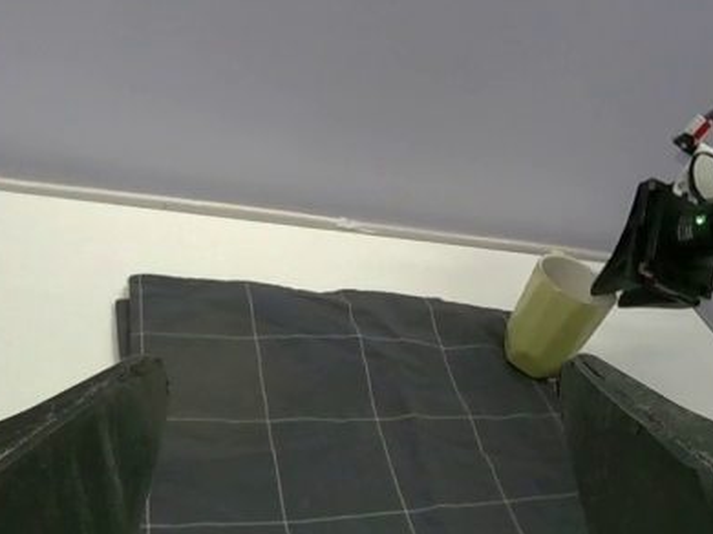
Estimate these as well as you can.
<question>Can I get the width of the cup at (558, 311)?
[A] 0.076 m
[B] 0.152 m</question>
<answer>A</answer>
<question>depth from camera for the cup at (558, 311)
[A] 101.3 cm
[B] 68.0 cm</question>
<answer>B</answer>
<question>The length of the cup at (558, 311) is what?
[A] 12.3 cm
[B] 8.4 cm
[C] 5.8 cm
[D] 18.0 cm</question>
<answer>A</answer>
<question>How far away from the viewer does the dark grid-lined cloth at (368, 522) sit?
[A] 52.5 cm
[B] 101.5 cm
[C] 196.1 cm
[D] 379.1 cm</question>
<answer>A</answer>
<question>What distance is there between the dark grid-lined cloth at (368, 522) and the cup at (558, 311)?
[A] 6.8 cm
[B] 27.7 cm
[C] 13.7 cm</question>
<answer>B</answer>
